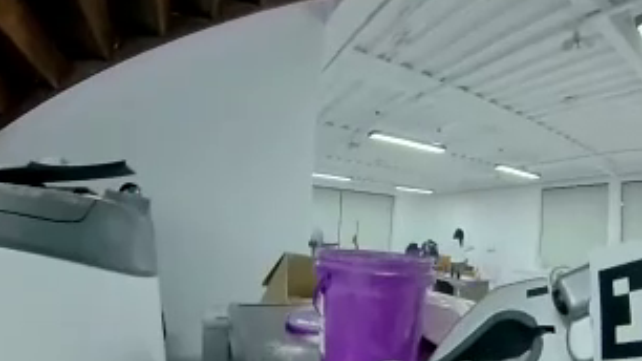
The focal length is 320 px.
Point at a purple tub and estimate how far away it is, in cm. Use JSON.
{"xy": [370, 309], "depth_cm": 37.3}
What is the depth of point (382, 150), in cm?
451.2
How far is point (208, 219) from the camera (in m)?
1.621
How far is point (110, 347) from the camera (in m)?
0.319
